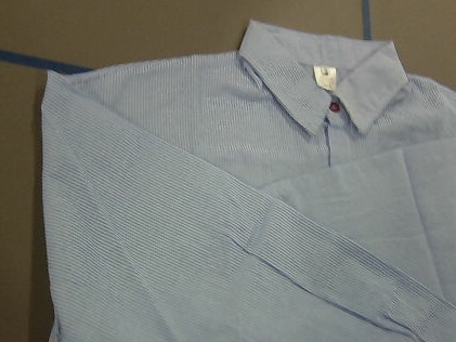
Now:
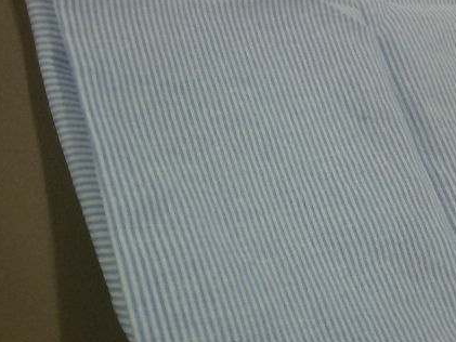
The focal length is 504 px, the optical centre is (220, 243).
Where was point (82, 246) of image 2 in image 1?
[42, 261]
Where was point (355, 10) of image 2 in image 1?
[204, 172]
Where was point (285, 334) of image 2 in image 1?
[118, 317]
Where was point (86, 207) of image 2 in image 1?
[47, 245]
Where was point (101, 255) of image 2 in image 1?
[48, 267]
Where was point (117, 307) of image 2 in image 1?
[49, 290]
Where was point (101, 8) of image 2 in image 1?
[76, 156]
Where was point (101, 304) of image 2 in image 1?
[44, 287]
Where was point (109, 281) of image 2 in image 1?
[49, 279]
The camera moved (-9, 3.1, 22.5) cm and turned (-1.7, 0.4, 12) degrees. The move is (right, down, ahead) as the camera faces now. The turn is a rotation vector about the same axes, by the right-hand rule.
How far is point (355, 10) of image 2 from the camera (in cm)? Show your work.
Same point in image 1: (204, 172)
Lens distortion: small
Corrected for the turn = (204, 172) rotated by (1.7, -0.4, -12) degrees = (184, 162)
Shift in x = 184 - 355 = -171 px
Pixels from centre = 184 - 220 = -36 px
Depth = (focal length · move right - pixels from centre · move ahead) / shift = (504 · (-9) - (-36) · 22.5) / (-171) = (-4536 - (-810)) / (-171) = -3726 / (-171) = 21.8 cm
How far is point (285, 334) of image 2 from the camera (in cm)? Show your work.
Same point in image 1: (118, 317)
Lens distortion: small
Corrected for the turn = (118, 317) rotated by (1.7, -0.4, -12) degrees = (131, 322)
Shift in x = 131 - 285 = -154 px
Pixels from centre = 131 - 220 = -89 px
Depth = (focal length · move right - pixels from centre · move ahead) / shift = (504 · (-9) - (-89) · 22.5) / (-154) = (-4536 - (-2002.5)) / (-154) = -2533.5 / (-154) = 16.5 cm
